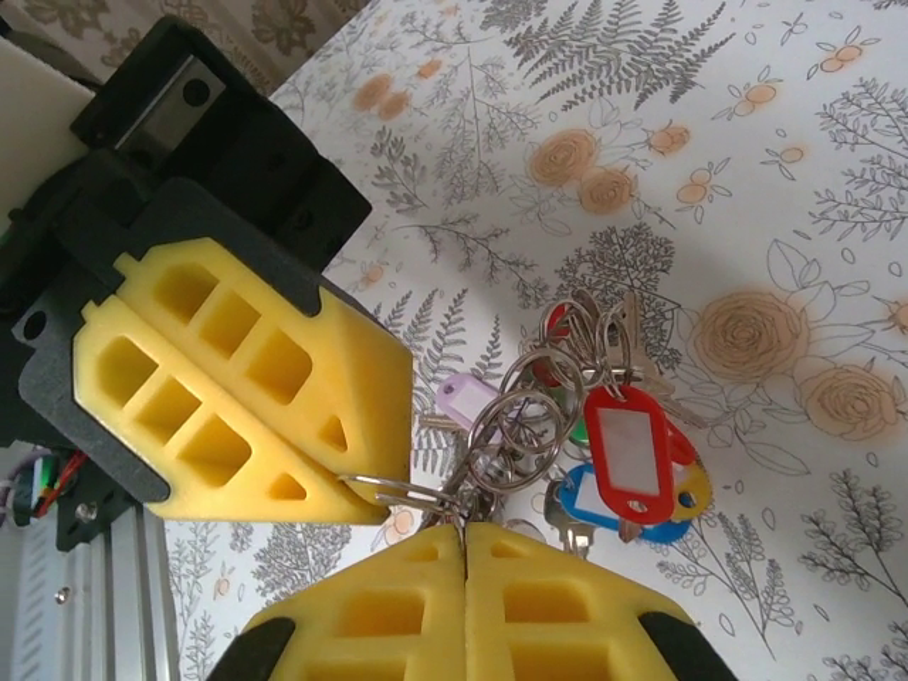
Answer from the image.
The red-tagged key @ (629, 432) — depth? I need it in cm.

15.0 centimetres

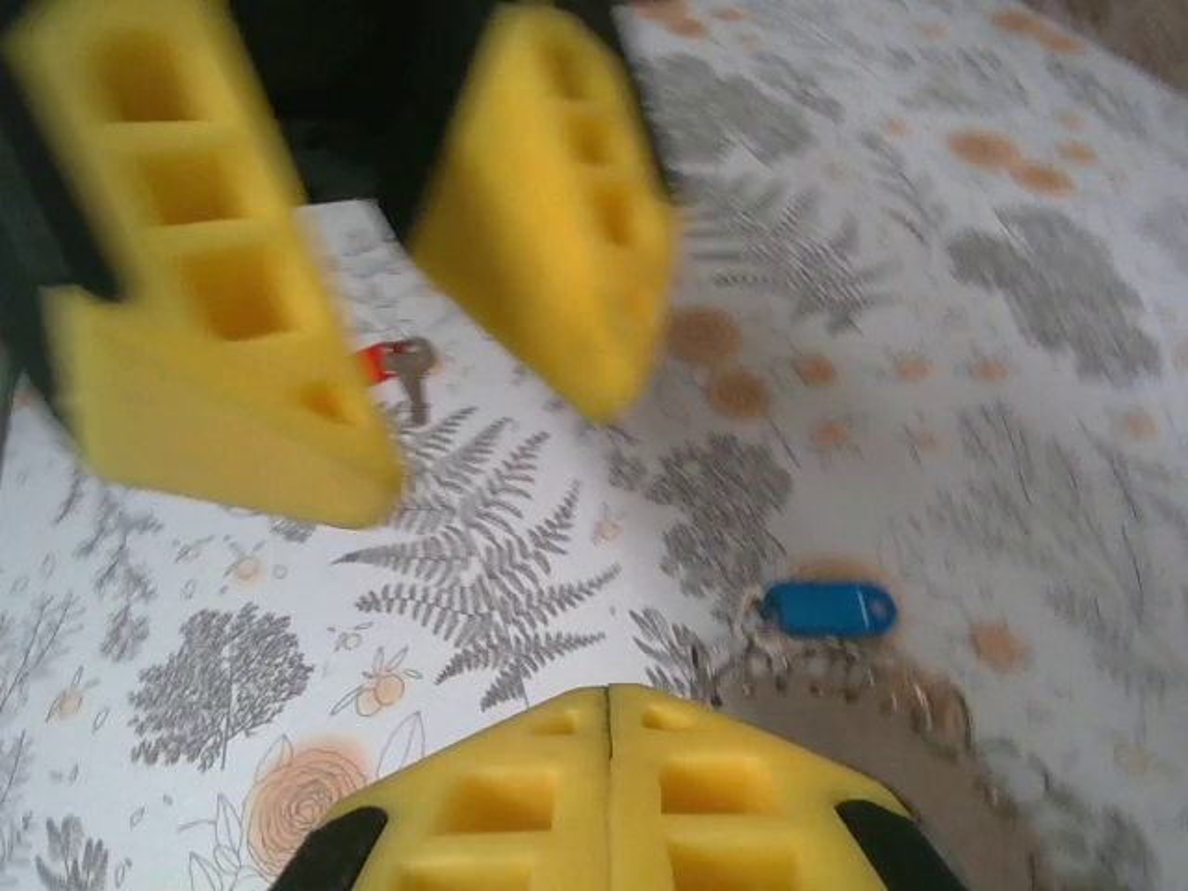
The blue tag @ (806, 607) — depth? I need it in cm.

25.9 centimetres

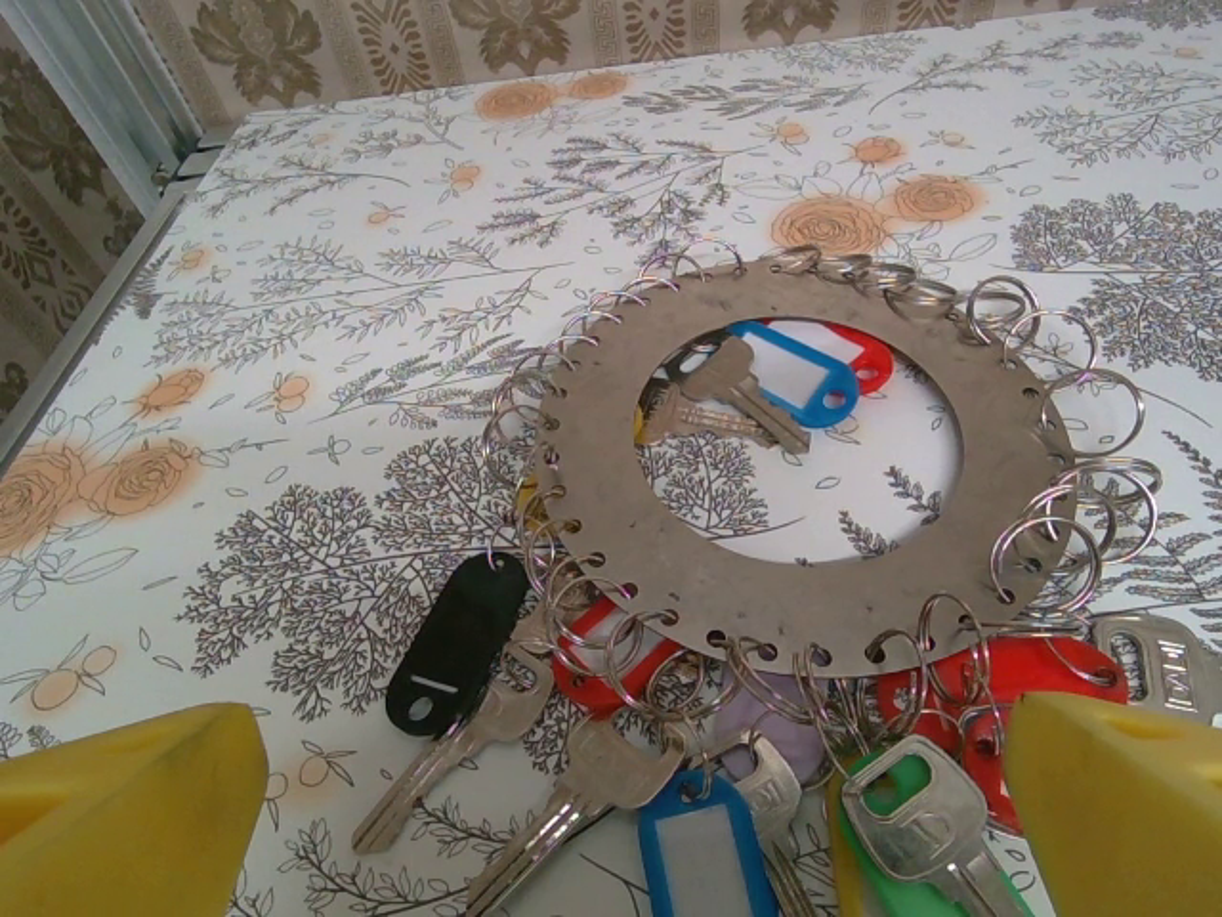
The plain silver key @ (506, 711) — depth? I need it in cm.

16.7 centimetres

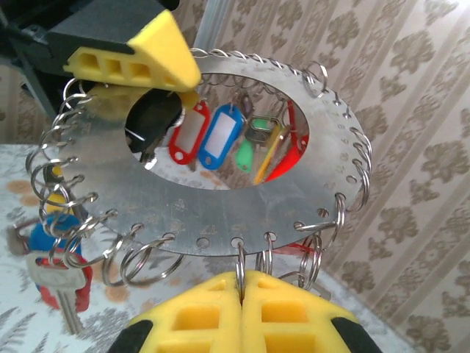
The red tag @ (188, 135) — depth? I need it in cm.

16.6 centimetres

